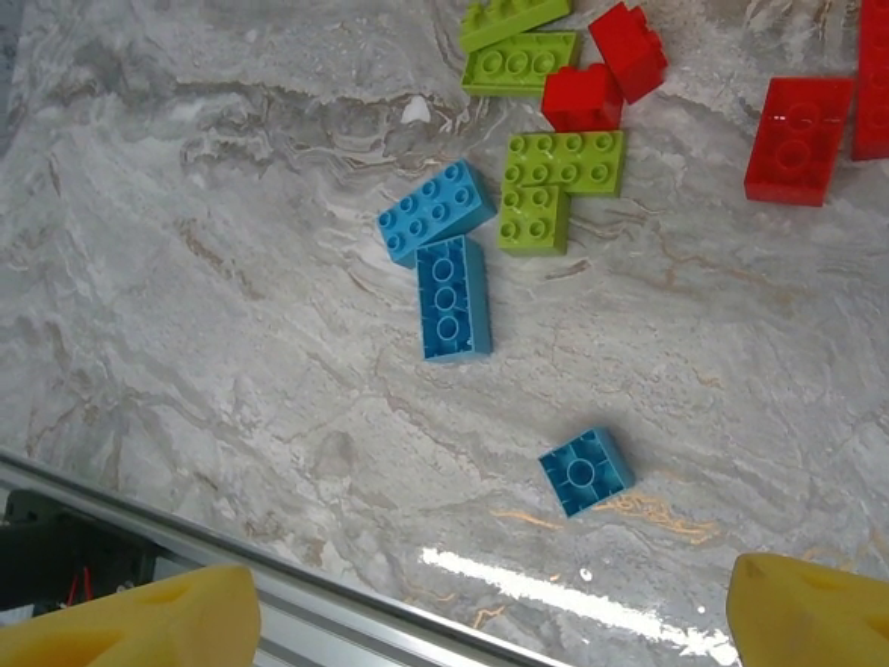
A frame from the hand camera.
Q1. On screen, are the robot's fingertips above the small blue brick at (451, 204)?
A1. no

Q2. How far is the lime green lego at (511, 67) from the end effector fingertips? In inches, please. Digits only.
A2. 12.1

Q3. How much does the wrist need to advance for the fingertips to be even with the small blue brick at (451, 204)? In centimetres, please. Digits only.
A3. 26.1

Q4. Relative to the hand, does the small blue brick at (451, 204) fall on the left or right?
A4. left

